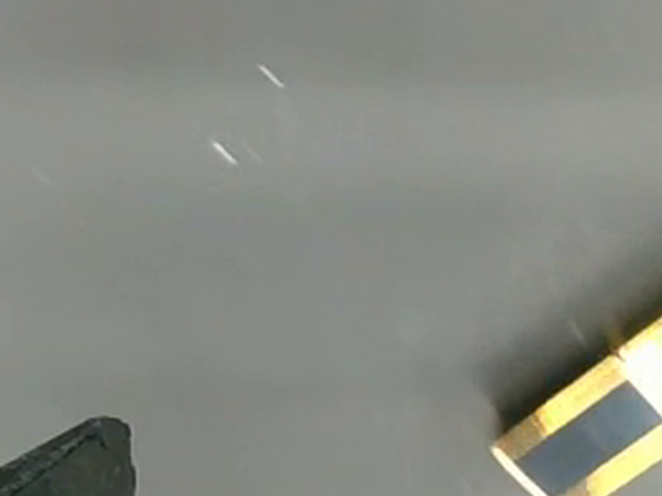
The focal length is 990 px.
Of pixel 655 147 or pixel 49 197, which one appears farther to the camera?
pixel 49 197

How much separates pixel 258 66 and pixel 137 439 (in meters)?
0.105

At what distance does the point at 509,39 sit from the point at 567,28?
0.041ft

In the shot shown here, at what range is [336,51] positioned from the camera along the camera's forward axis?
0.720ft

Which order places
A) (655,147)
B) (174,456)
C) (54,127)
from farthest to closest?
1. (174,456)
2. (54,127)
3. (655,147)

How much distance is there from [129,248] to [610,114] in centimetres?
11.8

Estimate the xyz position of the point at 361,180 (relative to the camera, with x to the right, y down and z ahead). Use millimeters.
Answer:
(7, -15, 228)

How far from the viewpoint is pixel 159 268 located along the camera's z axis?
244 mm

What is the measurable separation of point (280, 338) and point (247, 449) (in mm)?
34

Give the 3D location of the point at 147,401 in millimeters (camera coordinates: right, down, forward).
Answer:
(-48, 40, 258)

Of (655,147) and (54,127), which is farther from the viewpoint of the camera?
(54,127)

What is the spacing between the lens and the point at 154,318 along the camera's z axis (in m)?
0.249

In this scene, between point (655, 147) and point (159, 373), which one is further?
point (159, 373)

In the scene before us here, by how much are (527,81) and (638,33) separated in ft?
0.082

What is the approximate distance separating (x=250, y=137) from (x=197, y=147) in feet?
0.042

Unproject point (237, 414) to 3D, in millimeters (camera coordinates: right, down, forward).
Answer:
(-24, 43, 255)

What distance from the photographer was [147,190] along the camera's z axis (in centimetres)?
23.8

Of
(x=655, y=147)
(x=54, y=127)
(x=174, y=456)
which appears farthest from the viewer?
(x=174, y=456)

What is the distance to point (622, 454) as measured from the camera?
215 mm

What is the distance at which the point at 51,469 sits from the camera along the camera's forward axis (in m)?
0.122

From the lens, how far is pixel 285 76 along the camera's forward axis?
8.78 inches

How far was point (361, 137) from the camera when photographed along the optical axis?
22.5 cm

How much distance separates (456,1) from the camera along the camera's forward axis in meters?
0.211
